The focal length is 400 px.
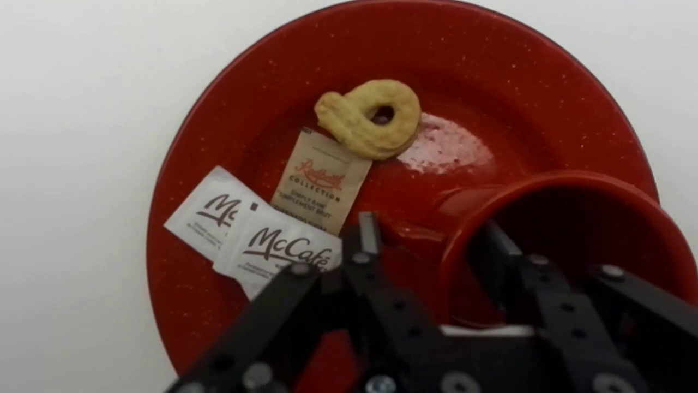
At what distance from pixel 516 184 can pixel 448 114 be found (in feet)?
0.272

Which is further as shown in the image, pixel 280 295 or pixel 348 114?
pixel 348 114

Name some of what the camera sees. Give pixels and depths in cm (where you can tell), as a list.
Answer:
- ring-shaped biscuit (357, 120)
- plate (229, 118): 21.0 cm
- tan packet (322, 180): 22.5 cm

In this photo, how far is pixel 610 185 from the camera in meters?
0.145

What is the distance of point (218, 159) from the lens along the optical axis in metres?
0.213

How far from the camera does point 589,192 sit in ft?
0.514

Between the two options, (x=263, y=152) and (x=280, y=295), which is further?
(x=263, y=152)

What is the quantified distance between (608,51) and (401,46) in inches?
4.60

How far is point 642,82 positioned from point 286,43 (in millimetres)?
196

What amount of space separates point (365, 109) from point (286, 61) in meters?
0.048

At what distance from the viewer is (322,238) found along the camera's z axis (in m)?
0.224

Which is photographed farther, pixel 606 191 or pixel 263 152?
pixel 263 152

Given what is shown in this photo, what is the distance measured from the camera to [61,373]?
0.773 feet

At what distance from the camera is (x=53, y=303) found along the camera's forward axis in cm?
23.3

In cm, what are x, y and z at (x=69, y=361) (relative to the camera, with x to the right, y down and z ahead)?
(-16.4, 9.6, 23.5)

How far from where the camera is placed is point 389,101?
21.0cm

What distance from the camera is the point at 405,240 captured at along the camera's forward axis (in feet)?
0.551

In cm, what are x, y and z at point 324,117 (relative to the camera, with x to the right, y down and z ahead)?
(-1.3, -4.2, 20.9)
